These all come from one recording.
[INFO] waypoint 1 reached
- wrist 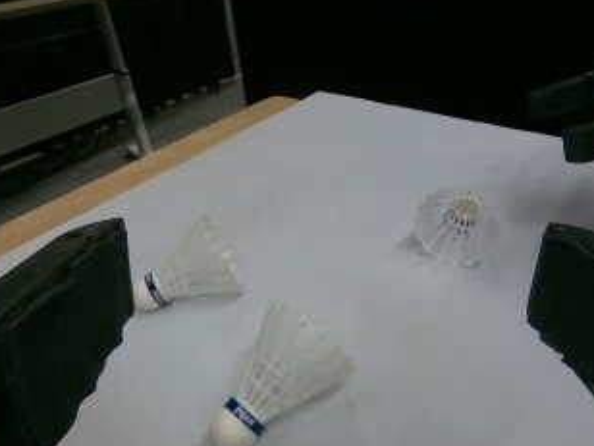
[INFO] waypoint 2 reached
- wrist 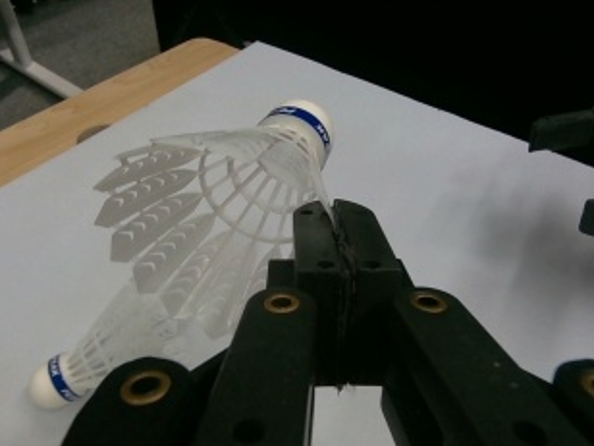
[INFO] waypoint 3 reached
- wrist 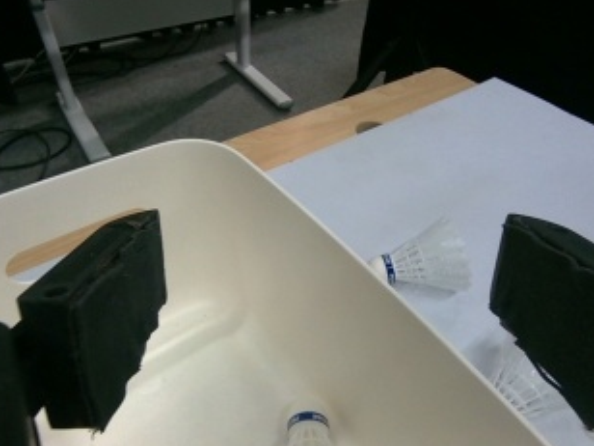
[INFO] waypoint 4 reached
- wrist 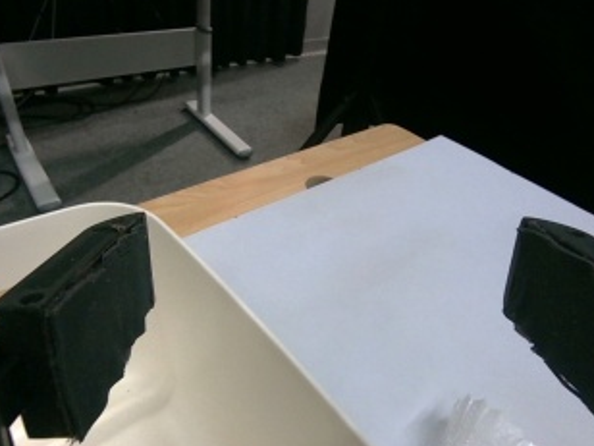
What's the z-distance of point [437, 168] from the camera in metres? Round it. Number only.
0.60
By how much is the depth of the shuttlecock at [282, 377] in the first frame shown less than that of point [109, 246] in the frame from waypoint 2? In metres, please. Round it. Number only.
0.08
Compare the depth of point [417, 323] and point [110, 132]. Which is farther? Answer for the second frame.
point [110, 132]
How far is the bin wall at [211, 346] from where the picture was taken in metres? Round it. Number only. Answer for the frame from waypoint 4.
0.22
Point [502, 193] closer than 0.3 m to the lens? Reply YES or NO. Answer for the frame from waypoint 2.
NO.
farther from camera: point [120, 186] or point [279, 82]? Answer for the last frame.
point [279, 82]
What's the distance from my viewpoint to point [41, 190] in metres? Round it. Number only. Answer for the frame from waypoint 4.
1.35
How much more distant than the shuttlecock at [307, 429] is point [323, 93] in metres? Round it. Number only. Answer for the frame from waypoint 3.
1.59
